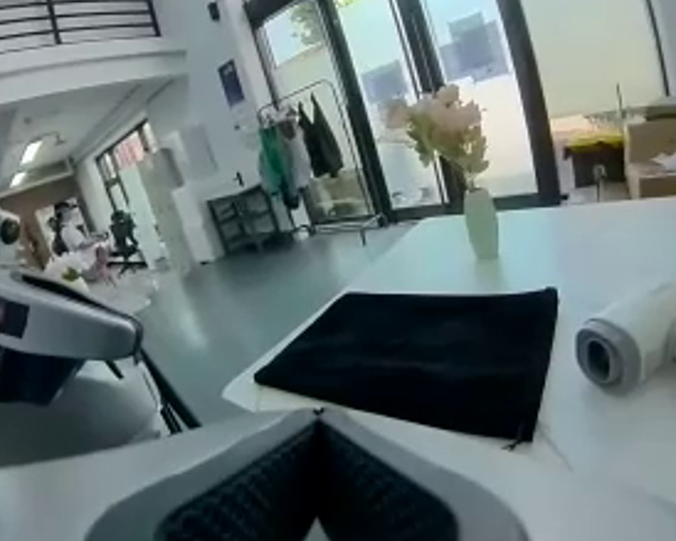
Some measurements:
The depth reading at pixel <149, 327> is 3.0 m.
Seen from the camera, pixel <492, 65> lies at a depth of 2.6 m.
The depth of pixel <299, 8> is 3.2 m.
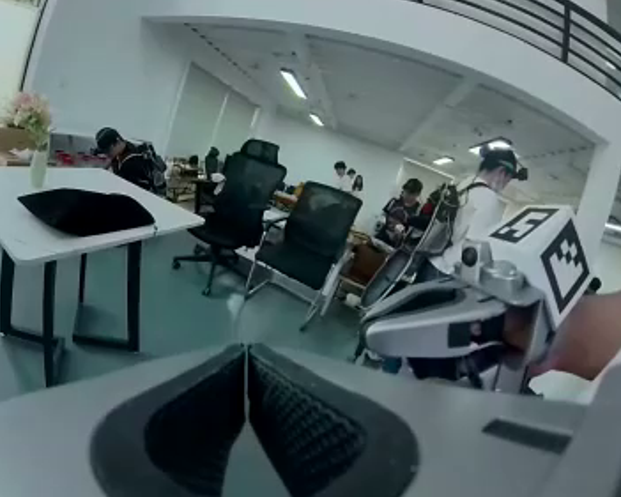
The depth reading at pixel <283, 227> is 2.2 m.
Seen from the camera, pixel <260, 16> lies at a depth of 2.1 m.
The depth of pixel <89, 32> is 1.7 m.
